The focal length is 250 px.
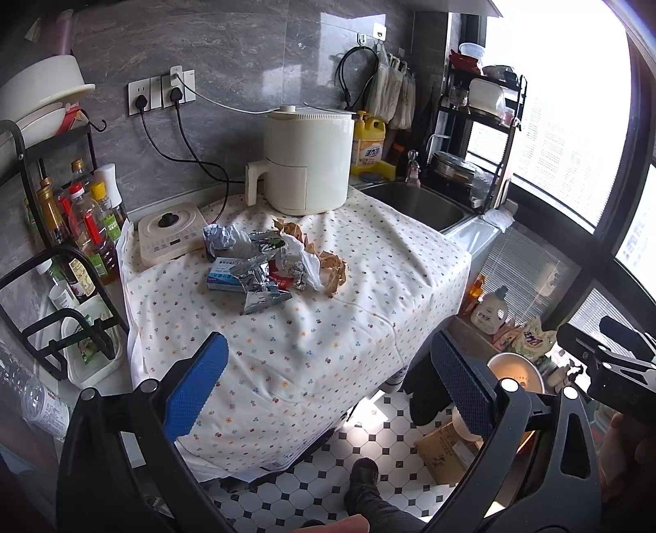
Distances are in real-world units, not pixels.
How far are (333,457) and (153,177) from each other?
127.1cm

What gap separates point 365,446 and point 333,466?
0.591 ft

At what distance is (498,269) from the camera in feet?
3.249

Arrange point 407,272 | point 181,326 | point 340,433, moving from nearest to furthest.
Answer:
point 181,326
point 407,272
point 340,433

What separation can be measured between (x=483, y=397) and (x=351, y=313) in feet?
1.084

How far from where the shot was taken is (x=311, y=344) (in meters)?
0.341

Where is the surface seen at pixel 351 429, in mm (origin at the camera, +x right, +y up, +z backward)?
(117, -803, -1015)

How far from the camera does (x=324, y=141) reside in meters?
0.520

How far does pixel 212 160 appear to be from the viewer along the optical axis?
61.3 cm

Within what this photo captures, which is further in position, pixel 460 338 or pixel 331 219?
pixel 460 338

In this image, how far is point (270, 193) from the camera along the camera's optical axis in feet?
2.024

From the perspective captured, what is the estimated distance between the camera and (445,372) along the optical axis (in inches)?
3.60

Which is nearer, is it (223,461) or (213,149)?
(223,461)

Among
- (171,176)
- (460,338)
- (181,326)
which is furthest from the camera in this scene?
(460,338)

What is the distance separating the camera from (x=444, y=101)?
0.747 meters

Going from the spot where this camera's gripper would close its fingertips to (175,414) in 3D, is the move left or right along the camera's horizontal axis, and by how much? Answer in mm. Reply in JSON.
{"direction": "left", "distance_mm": 50}

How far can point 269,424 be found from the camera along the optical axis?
0.278 m

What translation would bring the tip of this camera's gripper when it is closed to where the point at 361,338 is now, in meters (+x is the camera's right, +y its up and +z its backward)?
(0.051, -0.078, -0.230)

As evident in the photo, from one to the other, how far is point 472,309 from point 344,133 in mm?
1021

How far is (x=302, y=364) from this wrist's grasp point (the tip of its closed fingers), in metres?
0.212

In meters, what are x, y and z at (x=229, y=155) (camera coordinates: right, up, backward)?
(-0.282, 0.306, -0.639)

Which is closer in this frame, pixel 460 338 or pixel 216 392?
pixel 216 392

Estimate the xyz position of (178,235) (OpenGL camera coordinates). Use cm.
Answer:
(-33.1, 6.1, -49.1)

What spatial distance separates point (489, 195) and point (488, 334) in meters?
0.707

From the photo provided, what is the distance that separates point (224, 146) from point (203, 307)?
47.1cm

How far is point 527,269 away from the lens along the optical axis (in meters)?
0.864

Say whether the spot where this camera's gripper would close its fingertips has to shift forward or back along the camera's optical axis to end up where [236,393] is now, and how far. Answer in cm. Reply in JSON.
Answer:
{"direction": "forward", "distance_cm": 14.4}
